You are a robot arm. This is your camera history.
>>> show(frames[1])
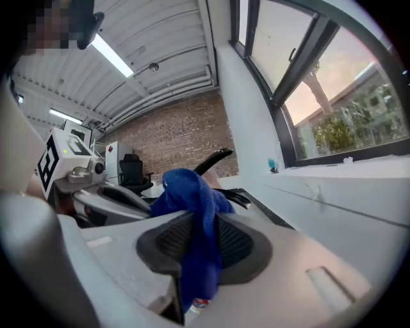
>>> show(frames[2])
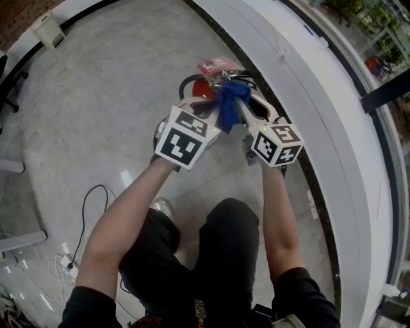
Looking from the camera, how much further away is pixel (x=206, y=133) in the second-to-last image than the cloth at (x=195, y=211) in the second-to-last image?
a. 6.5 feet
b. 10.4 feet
a
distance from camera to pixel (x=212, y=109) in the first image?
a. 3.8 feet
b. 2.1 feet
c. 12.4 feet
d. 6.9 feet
d
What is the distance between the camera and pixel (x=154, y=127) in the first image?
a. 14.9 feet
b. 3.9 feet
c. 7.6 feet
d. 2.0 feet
c
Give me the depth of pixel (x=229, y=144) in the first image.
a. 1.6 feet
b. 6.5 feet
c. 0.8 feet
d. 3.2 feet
b
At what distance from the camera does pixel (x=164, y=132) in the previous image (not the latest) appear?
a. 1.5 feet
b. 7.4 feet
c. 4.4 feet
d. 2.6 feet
b
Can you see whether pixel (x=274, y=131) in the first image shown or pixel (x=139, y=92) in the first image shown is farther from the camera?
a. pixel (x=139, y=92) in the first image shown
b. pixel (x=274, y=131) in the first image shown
a
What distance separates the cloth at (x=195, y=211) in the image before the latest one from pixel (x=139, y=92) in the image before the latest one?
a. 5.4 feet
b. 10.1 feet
b
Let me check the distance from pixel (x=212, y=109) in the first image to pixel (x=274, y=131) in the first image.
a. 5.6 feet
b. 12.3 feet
a
